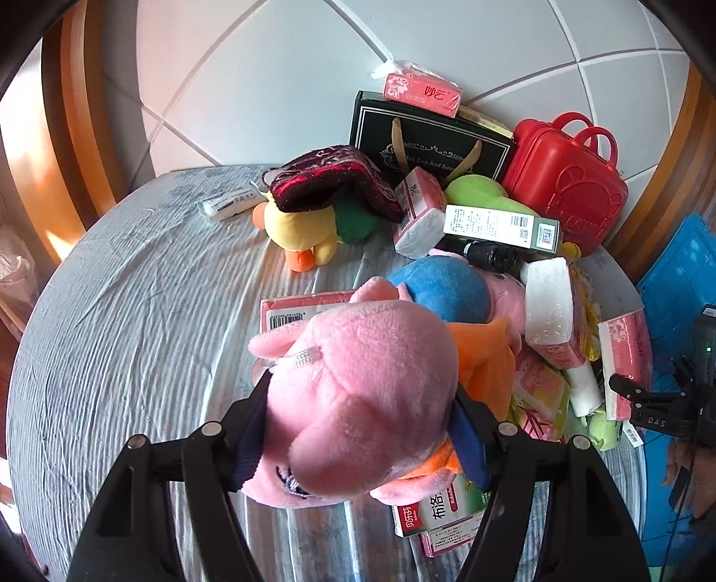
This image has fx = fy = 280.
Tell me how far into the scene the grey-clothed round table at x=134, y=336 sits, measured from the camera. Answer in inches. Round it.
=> 10
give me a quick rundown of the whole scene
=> A round table with a grey cloth has a cluttered pile of plush toys, small boxes and bottles on its right side, with a red case and a black gift bag at the back. The gripper is at the front with a pink plush between its jaws. Another black gripper-like device and a blue container are at the right edge.
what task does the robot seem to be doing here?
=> It looks like it's picking items out of a mixed pile on the table, maybe to sort or tidy them.
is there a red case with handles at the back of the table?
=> Yes, it's at the back right, next to the black bag.
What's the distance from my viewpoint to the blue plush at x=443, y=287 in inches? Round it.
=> 10
